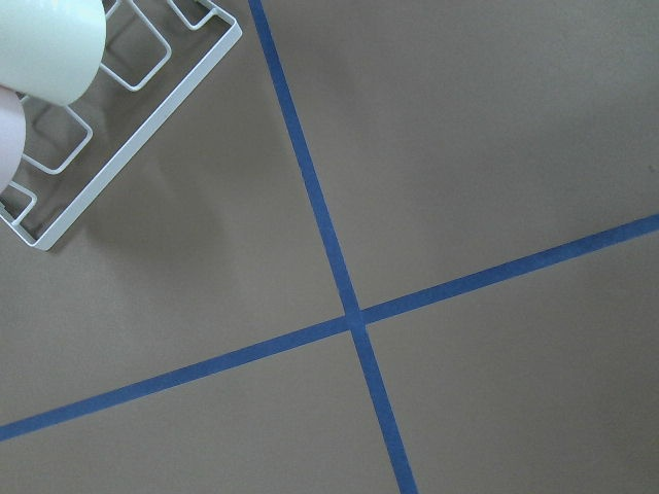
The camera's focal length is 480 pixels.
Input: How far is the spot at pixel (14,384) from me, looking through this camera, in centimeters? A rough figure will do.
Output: Approx. 34cm
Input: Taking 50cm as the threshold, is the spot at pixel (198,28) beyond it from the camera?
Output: Nope
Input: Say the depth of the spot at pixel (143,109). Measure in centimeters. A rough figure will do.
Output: Approx. 37cm
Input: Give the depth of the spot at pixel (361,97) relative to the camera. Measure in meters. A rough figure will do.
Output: Approx. 0.34m
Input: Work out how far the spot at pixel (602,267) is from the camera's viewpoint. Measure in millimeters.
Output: Approx. 290mm
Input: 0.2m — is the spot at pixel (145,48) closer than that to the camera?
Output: Nope
